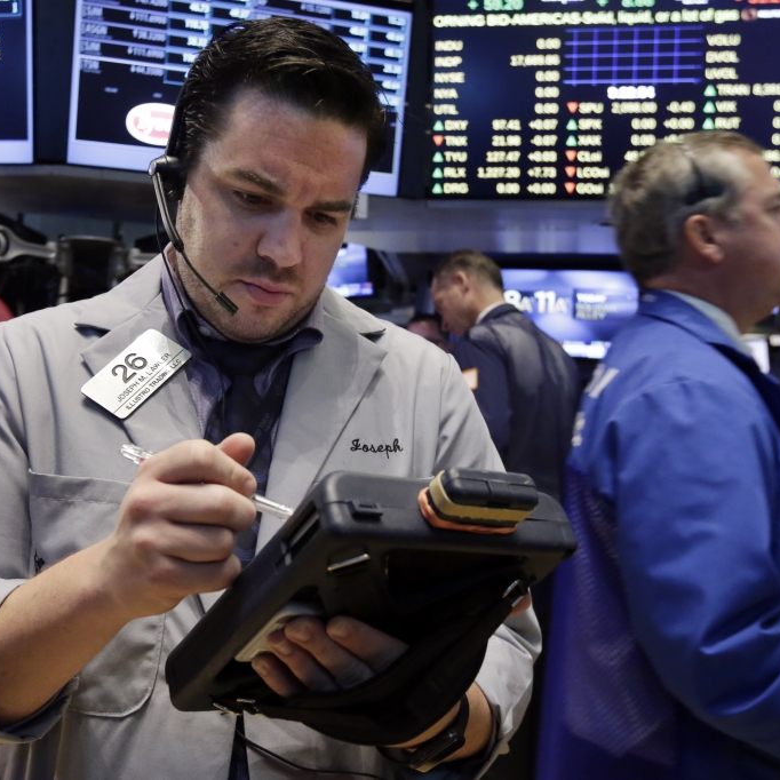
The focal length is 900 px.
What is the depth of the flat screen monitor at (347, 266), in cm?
471.5
